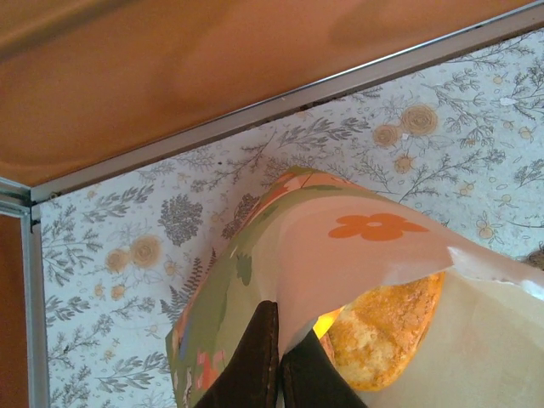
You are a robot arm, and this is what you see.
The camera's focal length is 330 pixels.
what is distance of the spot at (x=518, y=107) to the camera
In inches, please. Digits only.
14
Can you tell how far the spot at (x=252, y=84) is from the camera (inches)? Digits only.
16
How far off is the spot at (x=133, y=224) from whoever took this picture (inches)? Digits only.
16
